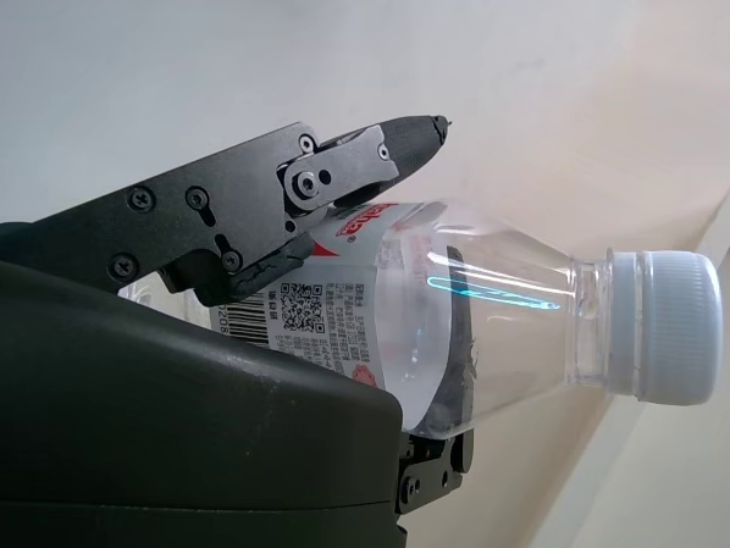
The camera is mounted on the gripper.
- Give the depth of the surface at (x=60, y=256) relative to the camera.
- roughly 2.7 inches
- Let me know the depth of the surface at (x=61, y=260).
- roughly 2.7 inches
- What's the z-distance of the surface at (x=187, y=173) from the camera?
- roughly 3.2 inches
- Along the viewing direction, how far away is the surface at (x=225, y=23)?
- roughly 9.5 inches
- Depth reading at the surface at (x=264, y=40)?
- roughly 10.3 inches
